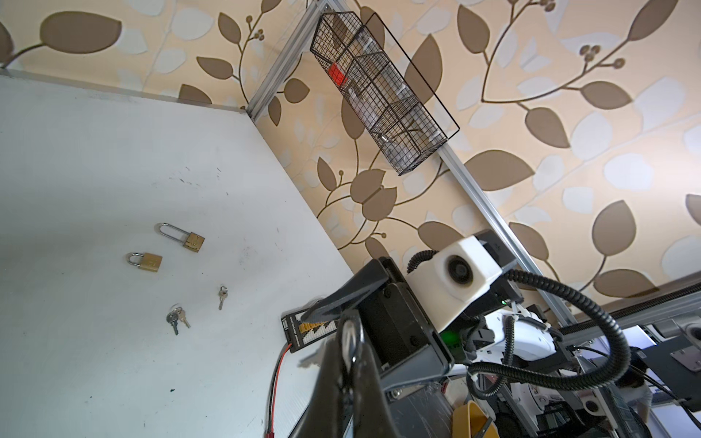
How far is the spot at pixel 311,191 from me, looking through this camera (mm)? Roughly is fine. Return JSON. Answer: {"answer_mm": 848}
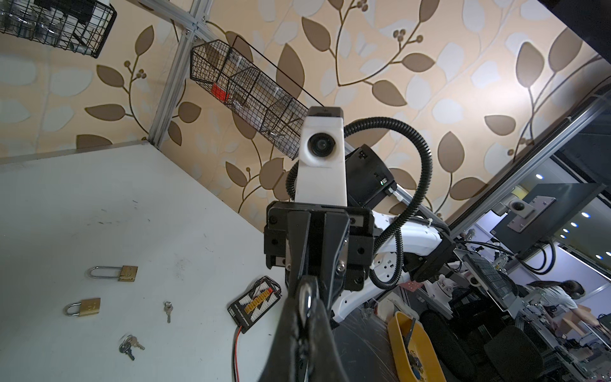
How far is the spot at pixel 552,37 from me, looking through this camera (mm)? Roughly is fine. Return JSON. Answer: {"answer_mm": 525}
